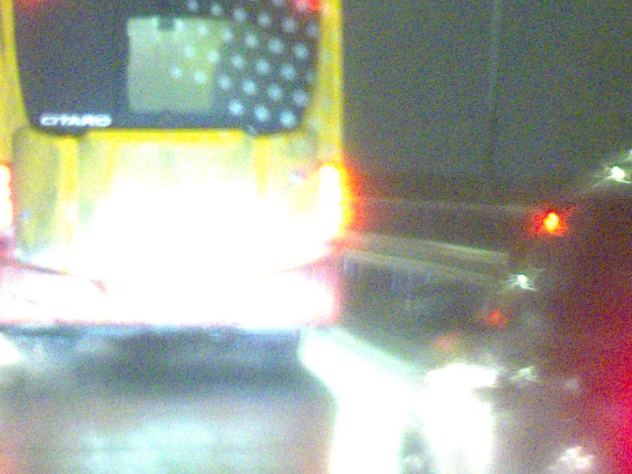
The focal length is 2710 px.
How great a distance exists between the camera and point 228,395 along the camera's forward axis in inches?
728

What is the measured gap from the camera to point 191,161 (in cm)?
1846

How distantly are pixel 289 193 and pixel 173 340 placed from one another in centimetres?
128

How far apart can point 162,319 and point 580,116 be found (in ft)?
76.2

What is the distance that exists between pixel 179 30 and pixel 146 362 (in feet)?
7.49

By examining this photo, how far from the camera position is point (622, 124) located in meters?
41.9

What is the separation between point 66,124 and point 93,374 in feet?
5.62

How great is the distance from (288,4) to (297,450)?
304cm

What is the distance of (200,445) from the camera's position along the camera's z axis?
18485 millimetres

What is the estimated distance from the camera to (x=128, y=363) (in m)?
18.6

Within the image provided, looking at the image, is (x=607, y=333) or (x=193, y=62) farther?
(x=193, y=62)

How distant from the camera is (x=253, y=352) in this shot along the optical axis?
18492 mm

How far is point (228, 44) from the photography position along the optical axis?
18.5 meters

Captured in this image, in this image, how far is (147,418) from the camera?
18.4 m

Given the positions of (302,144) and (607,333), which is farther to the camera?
(302,144)

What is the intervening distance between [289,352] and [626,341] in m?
11.7

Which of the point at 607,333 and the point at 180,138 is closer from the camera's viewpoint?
the point at 607,333

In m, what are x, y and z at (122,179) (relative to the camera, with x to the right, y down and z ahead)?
(-1.32, -0.39, 18.43)

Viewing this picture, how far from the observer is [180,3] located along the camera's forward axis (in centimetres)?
1845

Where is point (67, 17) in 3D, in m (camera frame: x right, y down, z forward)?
(-1.69, -1.49, 18.44)

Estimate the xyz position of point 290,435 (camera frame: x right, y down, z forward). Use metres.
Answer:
(-0.18, 1.35, 18.64)
